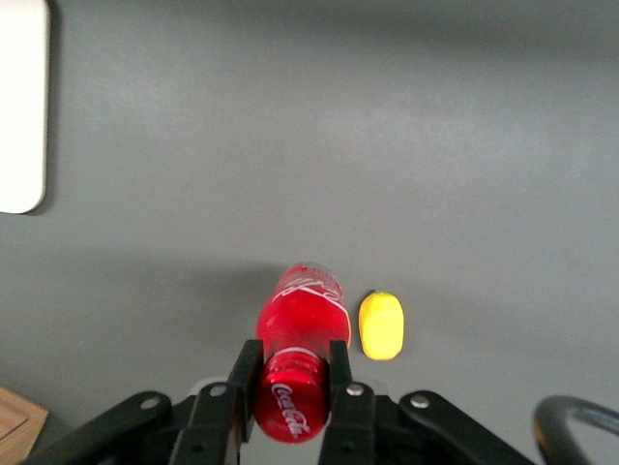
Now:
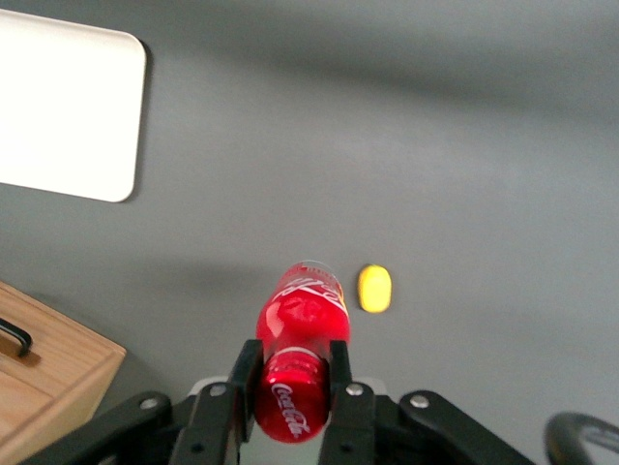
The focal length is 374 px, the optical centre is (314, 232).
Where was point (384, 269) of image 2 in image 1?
[394, 298]
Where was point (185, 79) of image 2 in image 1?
[106, 41]
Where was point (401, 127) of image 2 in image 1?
[412, 93]
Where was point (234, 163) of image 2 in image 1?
[179, 154]
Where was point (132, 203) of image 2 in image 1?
[44, 215]
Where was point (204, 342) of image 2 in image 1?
hidden
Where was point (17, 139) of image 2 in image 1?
out of view
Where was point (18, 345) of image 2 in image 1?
out of view
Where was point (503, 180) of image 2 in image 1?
[563, 164]
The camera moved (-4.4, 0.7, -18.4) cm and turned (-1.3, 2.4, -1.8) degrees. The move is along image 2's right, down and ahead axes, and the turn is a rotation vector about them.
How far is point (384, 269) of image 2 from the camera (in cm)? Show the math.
In image 1: (394, 298)
Lens distortion: small
Without the rotation = (394, 298) rotated by (1.3, -2.4, 1.8) degrees = (376, 291)
Parallax in y = 291 - 269 = 22 px
Pixels from centre = 291 - 232 = 59 px
Depth = (focal length * move down - pixels from centre * move ahead) / parallax = (374 * 0.7 - 59 * (-18.4)) / 22 = (261.8 - (-1085.6)) / 22 = 1347.4 / 22 = 61.2 cm
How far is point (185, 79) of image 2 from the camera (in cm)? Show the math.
In image 1: (106, 41)
Lens distortion: small
Without the rotation = (106, 41) rotated by (1.3, -2.4, 1.8) degrees = (89, 18)
Parallax in x = 89 - 185 = -96 px
Pixels from centre = 89 - 314 = -225 px
Depth = (focal length * move right - pixels from centre * move ahead) / parallax = (374 * (-4.4) - (-225) * (-18.4)) / (-96) = (-1645.6 - 4140) / (-96) = -5785.6 / (-96) = 60.3 cm
